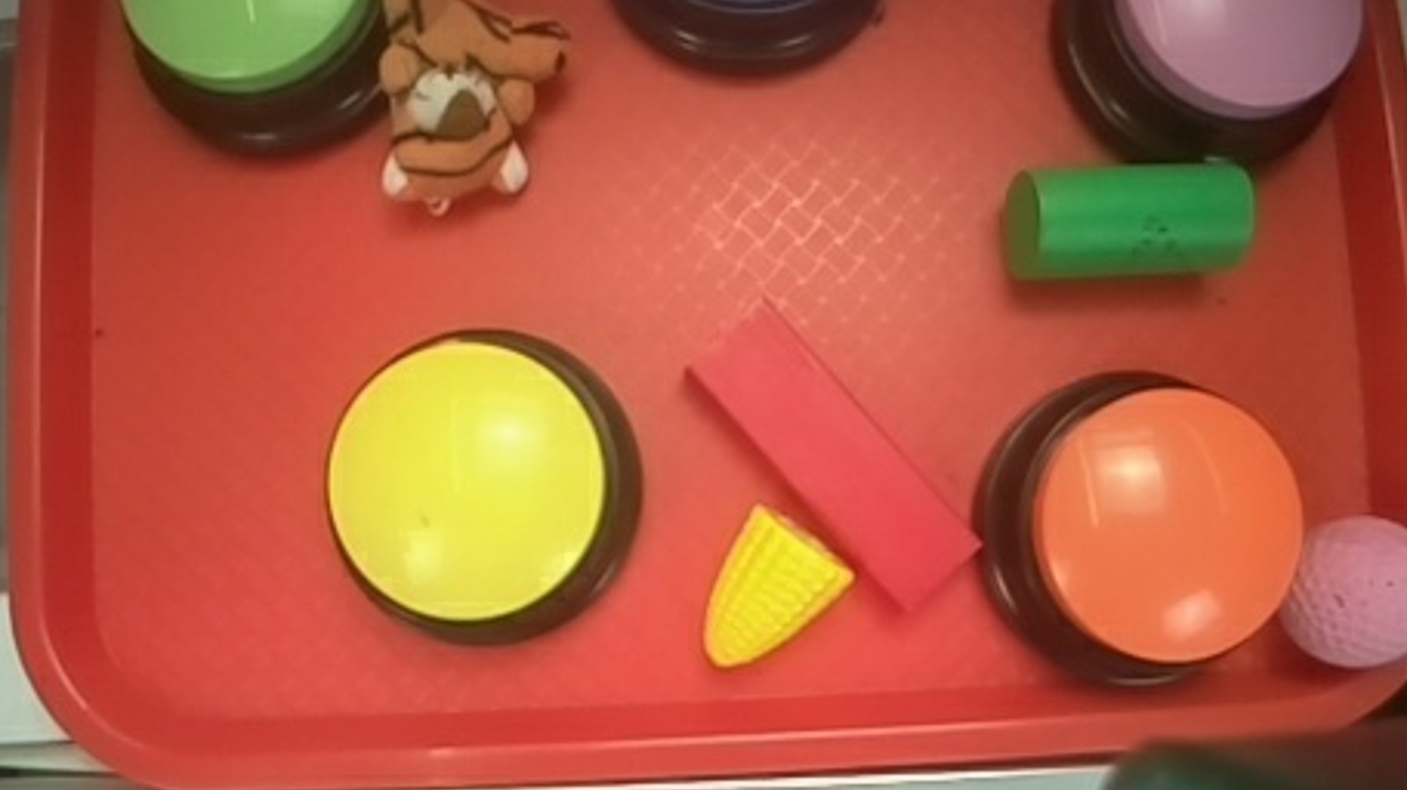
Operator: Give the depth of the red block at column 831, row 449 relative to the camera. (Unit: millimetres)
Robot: 280
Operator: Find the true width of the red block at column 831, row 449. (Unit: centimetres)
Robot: 2.9
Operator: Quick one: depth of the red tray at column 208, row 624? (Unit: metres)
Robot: 0.284
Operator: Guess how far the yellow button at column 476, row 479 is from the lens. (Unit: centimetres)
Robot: 25.5
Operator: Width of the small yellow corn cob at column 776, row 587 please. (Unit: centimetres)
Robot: 2.7
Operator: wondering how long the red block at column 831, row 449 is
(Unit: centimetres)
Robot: 9.0
